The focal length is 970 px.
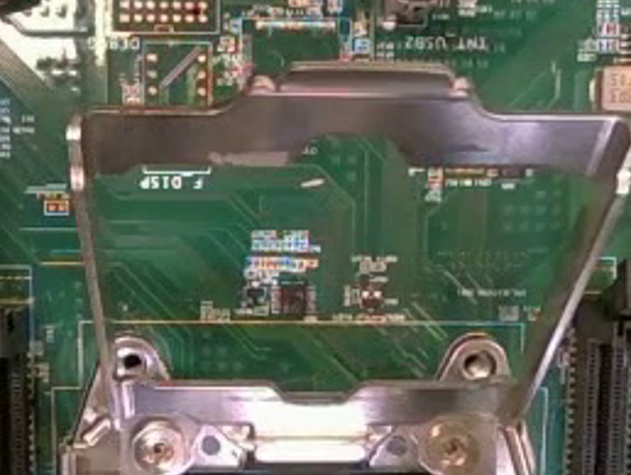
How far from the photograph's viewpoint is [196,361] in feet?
0.498

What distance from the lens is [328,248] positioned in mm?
154

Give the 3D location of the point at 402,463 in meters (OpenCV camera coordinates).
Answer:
(0.013, 0.036, 0.150)

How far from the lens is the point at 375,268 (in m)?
0.155

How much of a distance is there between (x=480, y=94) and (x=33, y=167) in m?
0.071

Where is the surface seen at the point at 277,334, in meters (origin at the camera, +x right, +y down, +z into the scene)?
(-0.006, 0.016, 0.153)

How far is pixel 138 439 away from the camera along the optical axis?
0.146 meters

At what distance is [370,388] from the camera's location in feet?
0.496

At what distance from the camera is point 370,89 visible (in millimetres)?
97

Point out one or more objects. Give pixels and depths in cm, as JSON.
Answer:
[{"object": "motherboard", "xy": [15, 211], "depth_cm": 14.8}, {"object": "metal load plate", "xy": [355, 99], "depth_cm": 9.8}]

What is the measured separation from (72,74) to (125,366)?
46mm

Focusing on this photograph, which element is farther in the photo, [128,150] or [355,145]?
[355,145]

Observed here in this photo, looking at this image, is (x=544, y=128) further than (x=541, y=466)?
No

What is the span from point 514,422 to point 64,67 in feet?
0.288

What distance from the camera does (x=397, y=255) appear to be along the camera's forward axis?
0.508 feet

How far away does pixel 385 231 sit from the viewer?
155mm

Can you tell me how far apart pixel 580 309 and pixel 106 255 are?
76 millimetres
